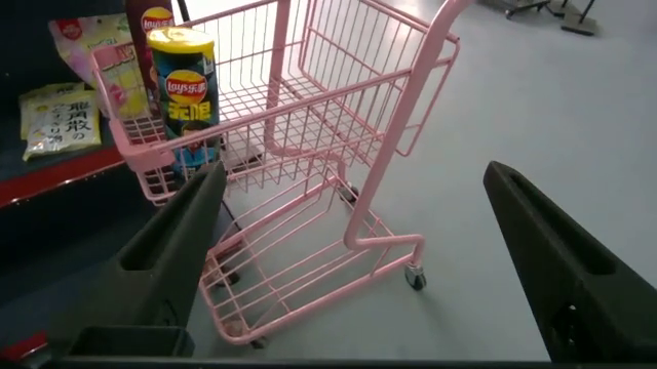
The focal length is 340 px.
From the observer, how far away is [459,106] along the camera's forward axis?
172.7cm

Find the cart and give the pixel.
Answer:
(340, 153)

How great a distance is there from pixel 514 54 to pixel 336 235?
1838 millimetres

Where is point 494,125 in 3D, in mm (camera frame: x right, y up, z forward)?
(827, 290, 1650)

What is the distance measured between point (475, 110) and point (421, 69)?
4.646ft

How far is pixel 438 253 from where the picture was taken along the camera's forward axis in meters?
1.170

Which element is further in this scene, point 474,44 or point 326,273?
point 474,44

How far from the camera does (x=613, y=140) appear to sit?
1661mm

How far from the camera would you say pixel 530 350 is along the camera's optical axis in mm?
984

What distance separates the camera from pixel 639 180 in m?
1.482

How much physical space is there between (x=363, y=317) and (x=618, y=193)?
4.101 feet

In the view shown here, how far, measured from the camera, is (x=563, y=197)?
1.391m

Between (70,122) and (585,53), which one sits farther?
(585,53)

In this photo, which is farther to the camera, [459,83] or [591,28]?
[591,28]

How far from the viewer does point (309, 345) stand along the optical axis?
96.1 cm

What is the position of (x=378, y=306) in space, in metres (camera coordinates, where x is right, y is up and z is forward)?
(0.162, -0.377, 1.041)

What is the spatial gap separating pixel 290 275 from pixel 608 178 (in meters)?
1.461

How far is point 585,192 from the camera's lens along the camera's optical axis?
55.77 inches
